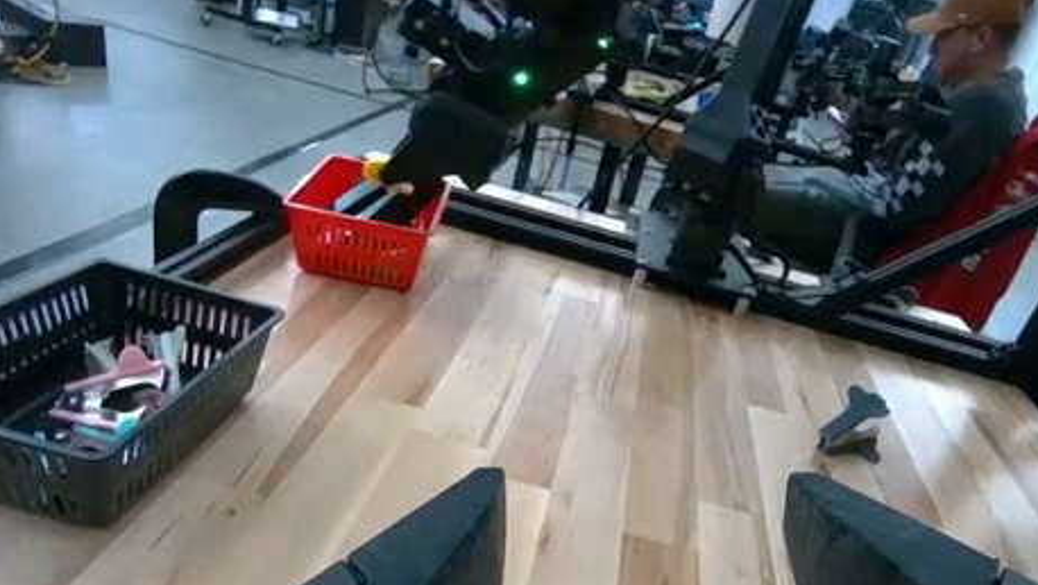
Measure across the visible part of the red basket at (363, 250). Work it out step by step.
Physical span ≈ 11.0 cm
Opposite edges: (286, 200), (425, 246)
Span in the image = √((425 − 286)² + (246 − 200)²) = 146 px
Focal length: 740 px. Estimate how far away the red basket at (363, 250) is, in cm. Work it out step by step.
Distance = focal length × physical span ÷ span in the image = 740 × 11.0 ÷ 146 = 55.8 cm
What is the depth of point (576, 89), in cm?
169.4
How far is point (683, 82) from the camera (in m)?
1.70
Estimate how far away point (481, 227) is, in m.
0.76
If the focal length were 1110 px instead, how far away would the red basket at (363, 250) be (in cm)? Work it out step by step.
Distance = focal length × physical span ÷ span in the image = 1110 × 11.0 ÷ 146 = 83.6 cm
